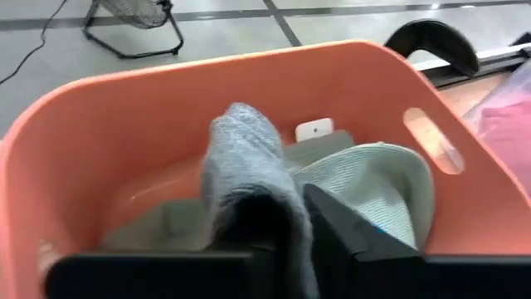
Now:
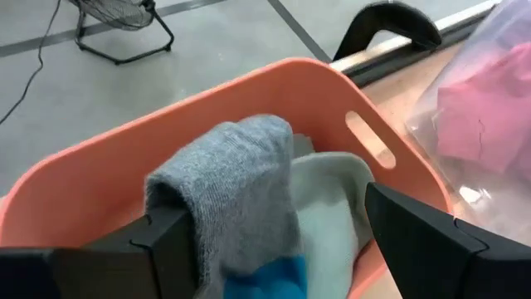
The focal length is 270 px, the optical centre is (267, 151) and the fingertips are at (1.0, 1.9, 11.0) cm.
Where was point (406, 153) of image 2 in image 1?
[478, 157]
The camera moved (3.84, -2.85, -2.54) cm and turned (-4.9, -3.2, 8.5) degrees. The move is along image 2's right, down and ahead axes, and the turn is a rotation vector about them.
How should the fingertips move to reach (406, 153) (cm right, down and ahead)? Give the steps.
Same point in image 1: (478, 157)
Lens distortion: small
With the camera's turn undone = (478, 157) rotated by (4.9, 3.2, -8.5) degrees = (502, 100)
Shift in x = 502 − 406 = 96 px
Pixels from centre = 502 − 267 = 235 px
Depth = (focal length × move right − pixels from centre × move ahead) ÷ shift = (270 × 3.84 − 235 × (-2.54)) ÷ 96 = (1036.8 − (-596.9)) ÷ 96 = 1633.7 ÷ 96 = 17.0 cm
Right of the camera = (x − centre x) × depth ÷ focal length = (406 − 267) × 17.0 ÷ 270 = 8.8 cm
Down from the camera = (y − centre y) × depth ÷ focal length = (153 − 151) × 17.0 ÷ 270 = 0.1 cm
Offset = (right, down, depth) − fingertips = (8.8, 0.1, 17.0) − (1.0, 1.9, 11.0) = (7.8, -1.8, 6.0) cm
Between the fingers? no
